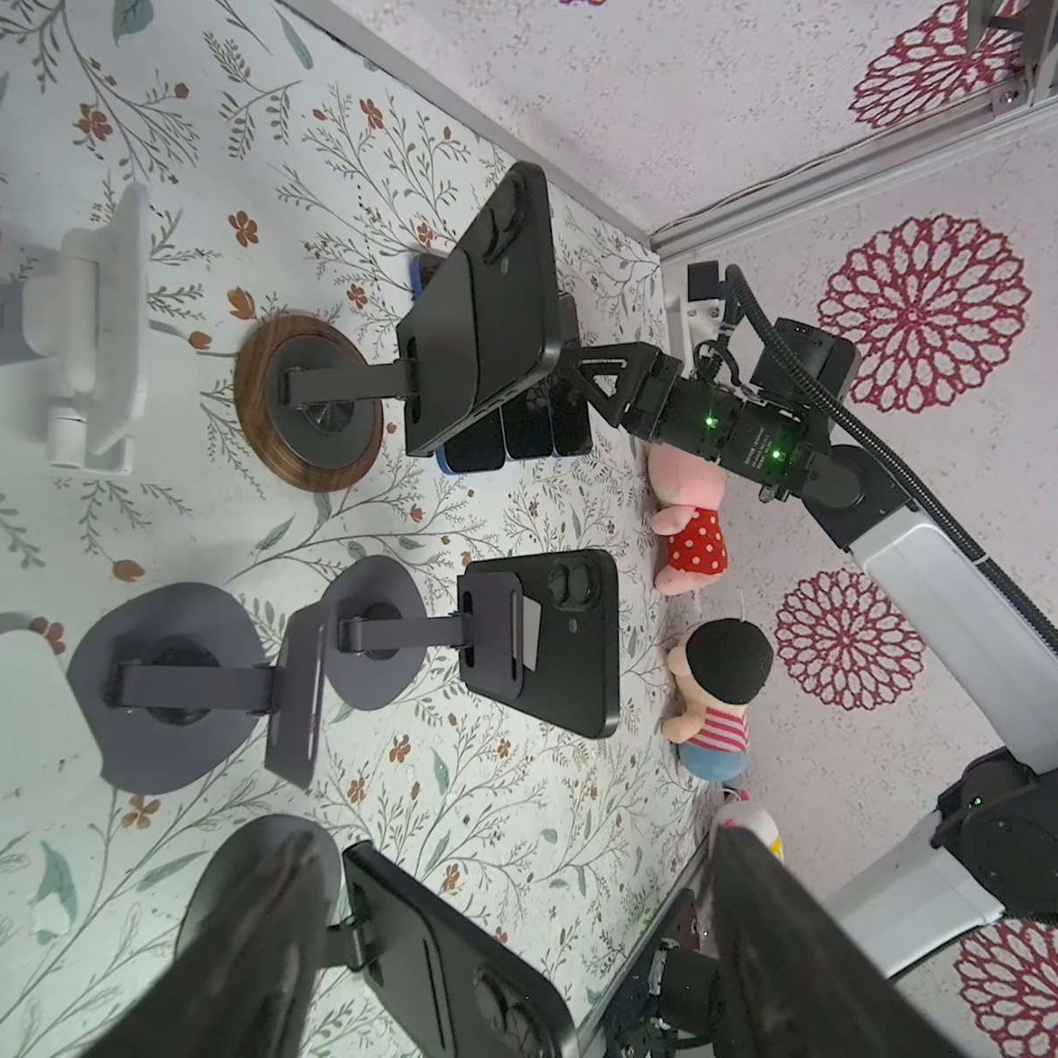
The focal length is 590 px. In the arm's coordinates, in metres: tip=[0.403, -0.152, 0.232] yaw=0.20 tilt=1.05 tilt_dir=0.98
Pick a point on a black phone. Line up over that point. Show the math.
Black phone: pixel (572, 641)
Going straight down, the gripper lands at: (66, 739)
Error right in the picture ~ 0.130 m
Error up in the picture ~ 0.034 m
Picture right, in the arm's axes = (cos(yaw), sin(yaw)) = (cos(0.20), sin(0.20)) = (0.980, 0.199)
Picture up, in the arm's axes = (-sin(yaw), cos(yaw)) = (-0.199, 0.980)
Move = error right * picture right + error up * picture up = 0.130 * (0.980, 0.199) + 0.034 * (-0.199, 0.980) = (0.121, 0.059) m
Target = tip + move = (0.403, -0.152) + (0.121, 0.059) = (0.524, -0.093) m
Length of the move = sqrt(0.121**2 + 0.059**2) = 0.135 m
Lined up before the move (within 0.02 m)? 0.135 >= 0.02, so no
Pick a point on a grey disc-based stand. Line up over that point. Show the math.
Grey disc-based stand: pixel (173, 677)
Going straight down, the gripper lands at: (66, 739)
Error right in the picture ~ 0.027 m
Error up in the picture ~ 0.022 m
Picture right, in the arm's axes = (cos(yaw), sin(yaw)) = (cos(0.20), sin(0.20)) = (0.980, 0.199)
Picture up, in the arm's axes = (-sin(yaw), cos(yaw)) = (-0.199, 0.980)
Move = error right * picture right + error up * picture up = 0.027 * (0.980, 0.199) + 0.022 * (-0.199, 0.980) = (0.022, 0.027) m
Target = tip + move = (0.403, -0.152) + (0.022, 0.027) = (0.425, -0.125) m
Length of the move = sqrt(0.022**2 + 0.027**2) = 0.035 m
Lined up before the move (within 0.02 m)? 0.035 >= 0.02, so no
